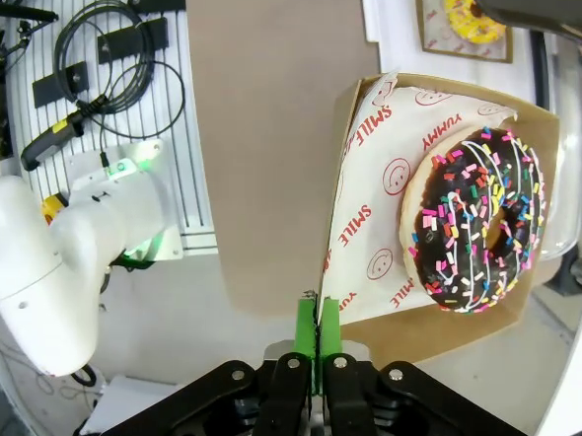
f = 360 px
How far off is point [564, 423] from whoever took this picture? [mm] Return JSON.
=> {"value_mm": 673}
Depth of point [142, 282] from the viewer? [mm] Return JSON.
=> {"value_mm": 1591}
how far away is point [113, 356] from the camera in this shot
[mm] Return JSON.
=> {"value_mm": 1741}
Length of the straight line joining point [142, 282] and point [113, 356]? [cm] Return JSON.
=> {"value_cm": 57.1}
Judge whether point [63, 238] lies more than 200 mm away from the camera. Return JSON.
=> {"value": true}
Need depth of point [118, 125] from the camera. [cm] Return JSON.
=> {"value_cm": 62.5}
